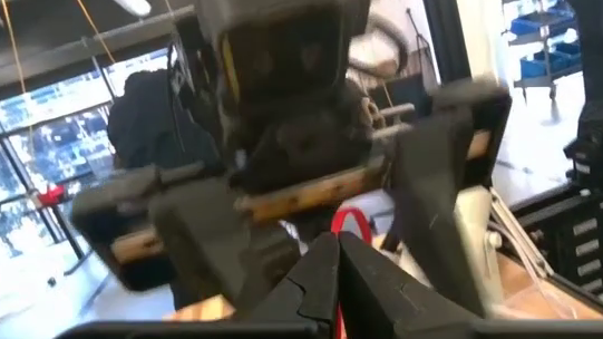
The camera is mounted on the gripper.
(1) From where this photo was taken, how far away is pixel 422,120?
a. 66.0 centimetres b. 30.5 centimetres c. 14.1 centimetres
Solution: c. 14.1 centimetres
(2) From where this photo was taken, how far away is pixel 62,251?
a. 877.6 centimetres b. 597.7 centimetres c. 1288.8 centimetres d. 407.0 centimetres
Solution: d. 407.0 centimetres
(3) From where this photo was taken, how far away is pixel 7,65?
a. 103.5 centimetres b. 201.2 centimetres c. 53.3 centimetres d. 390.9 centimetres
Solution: d. 390.9 centimetres
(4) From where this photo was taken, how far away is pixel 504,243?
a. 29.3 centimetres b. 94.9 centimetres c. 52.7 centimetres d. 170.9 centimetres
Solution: c. 52.7 centimetres
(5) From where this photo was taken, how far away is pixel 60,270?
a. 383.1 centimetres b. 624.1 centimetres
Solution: a. 383.1 centimetres
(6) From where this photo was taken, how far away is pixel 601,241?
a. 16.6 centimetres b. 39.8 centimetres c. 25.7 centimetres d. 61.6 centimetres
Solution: d. 61.6 centimetres
